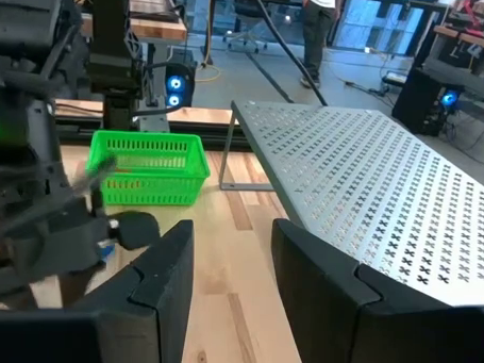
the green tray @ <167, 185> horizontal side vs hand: Left
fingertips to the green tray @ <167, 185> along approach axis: 317 mm
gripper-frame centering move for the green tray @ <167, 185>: 62 mm left / 105 mm down
